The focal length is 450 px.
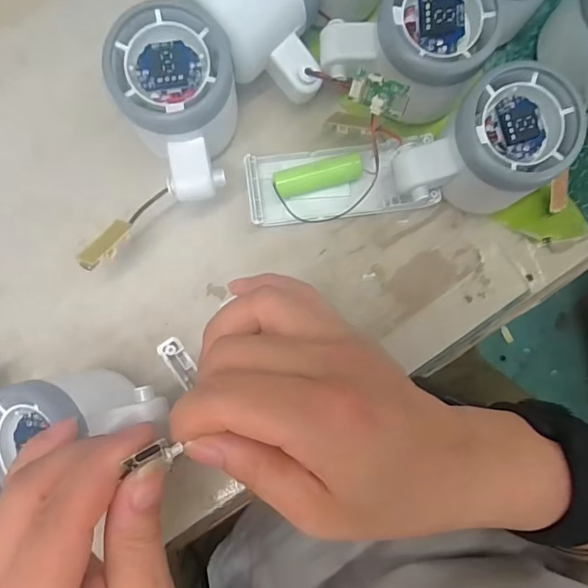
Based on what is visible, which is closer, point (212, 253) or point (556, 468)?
point (556, 468)

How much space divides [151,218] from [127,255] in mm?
25

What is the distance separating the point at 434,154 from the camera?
0.236 m

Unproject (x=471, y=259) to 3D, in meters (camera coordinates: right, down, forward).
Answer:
(0.103, -0.019, 0.266)

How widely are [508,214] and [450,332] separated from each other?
78 mm

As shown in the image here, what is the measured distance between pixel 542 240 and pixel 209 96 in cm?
19.8

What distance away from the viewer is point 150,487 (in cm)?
14.3

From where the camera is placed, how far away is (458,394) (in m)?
0.360

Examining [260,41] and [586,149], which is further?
[586,149]

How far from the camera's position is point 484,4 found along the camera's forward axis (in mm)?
230

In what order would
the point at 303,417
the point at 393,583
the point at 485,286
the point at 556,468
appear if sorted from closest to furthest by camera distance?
the point at 303,417 → the point at 556,468 → the point at 393,583 → the point at 485,286

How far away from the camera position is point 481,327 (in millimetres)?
261

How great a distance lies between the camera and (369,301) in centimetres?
25.8

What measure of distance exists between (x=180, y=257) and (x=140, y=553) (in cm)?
15.9

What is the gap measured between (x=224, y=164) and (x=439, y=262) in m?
0.135

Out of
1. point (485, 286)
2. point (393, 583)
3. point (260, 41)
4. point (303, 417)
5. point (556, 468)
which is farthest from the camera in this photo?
point (485, 286)

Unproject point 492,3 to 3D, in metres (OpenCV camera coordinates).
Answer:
(0.093, -0.135, 0.228)

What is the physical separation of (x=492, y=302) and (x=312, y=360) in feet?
0.525

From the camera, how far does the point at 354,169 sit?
253 millimetres

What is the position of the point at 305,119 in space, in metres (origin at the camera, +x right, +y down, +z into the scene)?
(0.007, -0.100, 0.275)

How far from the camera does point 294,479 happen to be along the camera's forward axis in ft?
0.477

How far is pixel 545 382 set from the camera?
3.334 feet

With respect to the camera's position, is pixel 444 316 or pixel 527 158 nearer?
pixel 527 158
